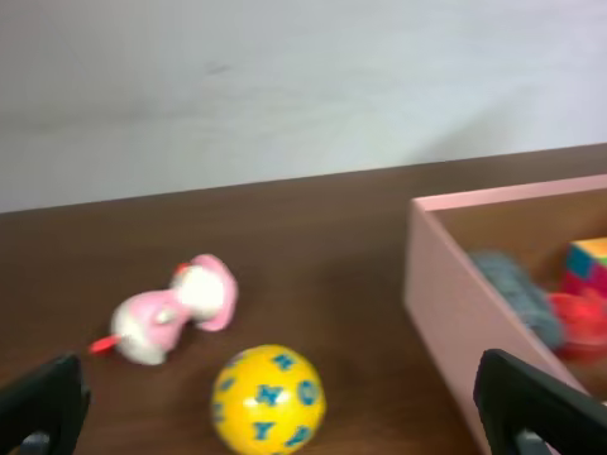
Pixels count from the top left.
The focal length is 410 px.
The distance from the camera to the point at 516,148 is 63.7 cm.
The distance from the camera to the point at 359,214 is 51.1 cm.
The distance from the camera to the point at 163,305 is 31.9 cm.
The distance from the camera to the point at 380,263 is 41.9 cm.
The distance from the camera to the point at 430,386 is 28.8 cm.
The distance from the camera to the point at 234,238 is 48.9 cm.
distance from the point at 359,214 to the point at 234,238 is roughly 15.6 cm
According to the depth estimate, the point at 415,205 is 31.0 cm from the camera.
